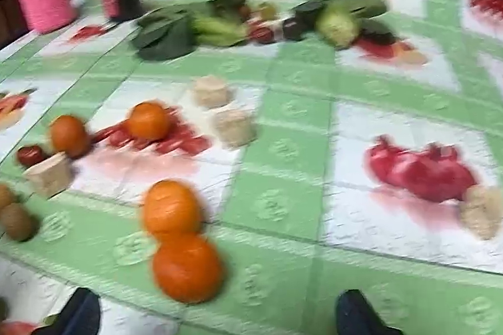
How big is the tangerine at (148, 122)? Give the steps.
Real span ≈ 2.8 cm
Endpoints: (145, 140), (153, 101)
Span in the image = √((153 − 145)² + (140 − 101)²) = 40 px
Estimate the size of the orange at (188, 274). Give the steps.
Real span ≈ 3.3 cm
Endpoints: (176, 235), (198, 302)
Span in the image = √((198 − 176)² + (302 − 235)²) = 71 px
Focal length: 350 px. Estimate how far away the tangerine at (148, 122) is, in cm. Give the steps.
Distance from the camera = focal length × real span ÷ span in the image = 350 × 2.8 ÷ 40 = 24.5 cm
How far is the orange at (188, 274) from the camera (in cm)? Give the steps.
Distance from the camera = focal length × real span ÷ span in the image = 350 × 3.3 ÷ 71 = 16.3 cm
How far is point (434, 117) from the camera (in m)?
0.25
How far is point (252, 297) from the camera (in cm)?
16.6
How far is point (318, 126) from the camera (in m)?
0.25
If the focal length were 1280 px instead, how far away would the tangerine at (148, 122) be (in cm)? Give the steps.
Distance from the camera = focal length × real span ÷ span in the image = 1280 × 2.8 ÷ 40 = 89.6 cm
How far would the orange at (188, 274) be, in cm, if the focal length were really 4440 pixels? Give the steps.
Distance from the camera = focal length × real span ÷ span in the image = 4440 × 3.3 ÷ 71 = 206.4 cm
